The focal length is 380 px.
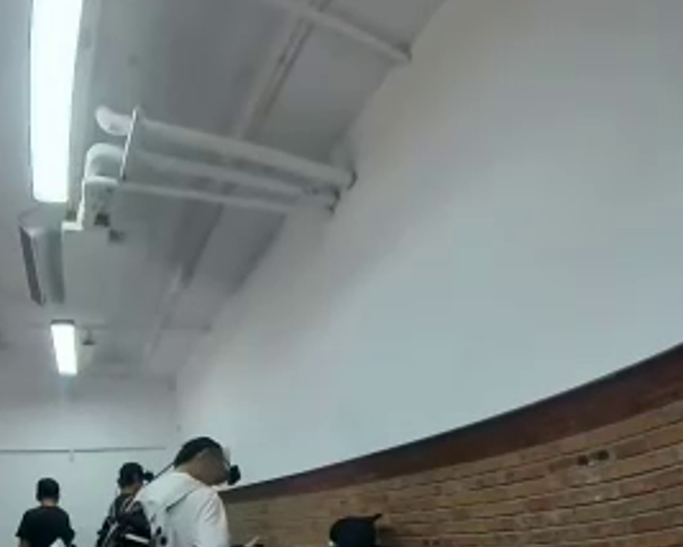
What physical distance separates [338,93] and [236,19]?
62.4cm

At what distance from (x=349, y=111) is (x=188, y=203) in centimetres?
121.5

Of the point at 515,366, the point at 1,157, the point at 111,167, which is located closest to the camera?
the point at 515,366

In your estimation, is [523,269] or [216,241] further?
[216,241]

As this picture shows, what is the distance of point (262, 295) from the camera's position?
285.8 centimetres

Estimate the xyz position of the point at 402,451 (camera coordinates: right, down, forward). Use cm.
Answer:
(32.1, 82.8, 173.1)

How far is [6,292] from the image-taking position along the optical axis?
2.79 meters

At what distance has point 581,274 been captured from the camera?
1.16 meters

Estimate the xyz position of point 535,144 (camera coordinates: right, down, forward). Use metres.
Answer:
(0.672, -0.455, 1.334)

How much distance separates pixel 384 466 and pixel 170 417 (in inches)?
139.82

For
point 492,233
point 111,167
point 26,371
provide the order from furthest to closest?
point 26,371 → point 111,167 → point 492,233

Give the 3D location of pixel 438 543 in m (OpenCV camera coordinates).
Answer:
(0.485, 1.143, 1.448)

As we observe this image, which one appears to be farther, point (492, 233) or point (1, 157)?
point (1, 157)

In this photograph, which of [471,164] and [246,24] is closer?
[471,164]

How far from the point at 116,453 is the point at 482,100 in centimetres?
471.9

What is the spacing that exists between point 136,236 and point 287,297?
3.400 feet

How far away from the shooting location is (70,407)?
3.66 metres

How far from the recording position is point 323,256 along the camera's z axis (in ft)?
7.46

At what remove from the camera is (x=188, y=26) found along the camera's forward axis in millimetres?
1650

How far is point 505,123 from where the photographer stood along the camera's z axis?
1.44 m

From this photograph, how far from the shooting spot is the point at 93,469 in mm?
3412

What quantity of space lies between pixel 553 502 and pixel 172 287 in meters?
3.06

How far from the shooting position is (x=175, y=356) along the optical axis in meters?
4.17
